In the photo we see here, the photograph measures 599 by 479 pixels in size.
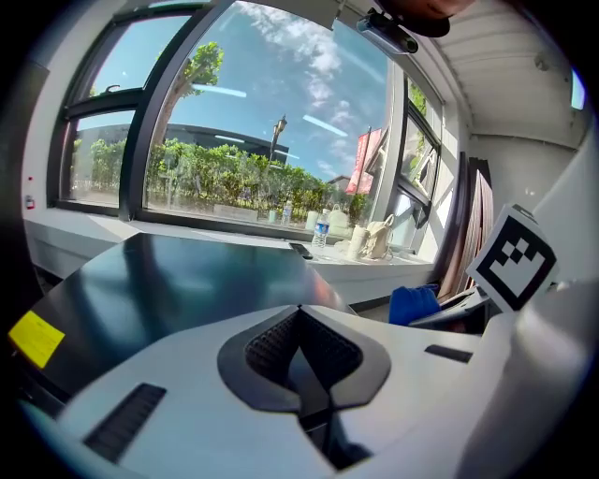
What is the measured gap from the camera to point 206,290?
6.52 inches

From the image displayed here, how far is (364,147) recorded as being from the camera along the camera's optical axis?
0.972 metres

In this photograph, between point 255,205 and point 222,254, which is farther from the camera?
point 255,205

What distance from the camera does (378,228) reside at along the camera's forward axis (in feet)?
2.693

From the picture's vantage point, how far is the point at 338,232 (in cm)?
112.1

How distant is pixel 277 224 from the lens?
2.992ft

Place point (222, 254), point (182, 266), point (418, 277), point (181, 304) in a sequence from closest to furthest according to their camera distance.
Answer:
point (181, 304), point (182, 266), point (222, 254), point (418, 277)

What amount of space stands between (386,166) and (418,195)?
2.041 ft

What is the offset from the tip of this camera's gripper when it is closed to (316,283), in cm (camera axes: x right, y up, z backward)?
(2.6, -3.4, -14.9)

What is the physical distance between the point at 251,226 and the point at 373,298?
96.1 centimetres

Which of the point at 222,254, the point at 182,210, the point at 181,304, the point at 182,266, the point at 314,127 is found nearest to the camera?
the point at 181,304

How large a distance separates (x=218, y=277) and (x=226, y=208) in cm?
67.4

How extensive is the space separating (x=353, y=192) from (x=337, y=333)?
115.9 cm

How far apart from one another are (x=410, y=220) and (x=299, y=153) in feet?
5.216

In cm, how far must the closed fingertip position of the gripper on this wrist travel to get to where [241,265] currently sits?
19.1

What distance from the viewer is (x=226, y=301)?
158 mm

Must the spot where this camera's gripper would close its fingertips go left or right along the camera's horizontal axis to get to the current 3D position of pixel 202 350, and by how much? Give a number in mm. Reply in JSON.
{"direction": "left", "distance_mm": 51}

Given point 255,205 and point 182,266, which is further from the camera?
point 255,205

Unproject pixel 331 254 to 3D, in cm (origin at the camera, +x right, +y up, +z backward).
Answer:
(18.0, -9.3, -76.2)

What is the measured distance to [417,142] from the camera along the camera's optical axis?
113.0 cm

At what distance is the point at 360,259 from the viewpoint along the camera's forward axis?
2.594 feet

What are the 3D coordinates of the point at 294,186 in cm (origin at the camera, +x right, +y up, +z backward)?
(-2.9, 33.0, -87.9)

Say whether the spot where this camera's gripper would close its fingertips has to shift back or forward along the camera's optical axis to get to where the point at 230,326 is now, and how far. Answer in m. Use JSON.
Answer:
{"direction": "back", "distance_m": 0.040}

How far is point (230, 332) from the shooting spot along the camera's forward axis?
65mm

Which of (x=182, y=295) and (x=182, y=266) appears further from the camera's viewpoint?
(x=182, y=266)

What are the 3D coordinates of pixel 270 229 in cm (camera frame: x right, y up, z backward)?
(-15.9, 4.8, -80.0)

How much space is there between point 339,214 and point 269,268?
92.1 centimetres
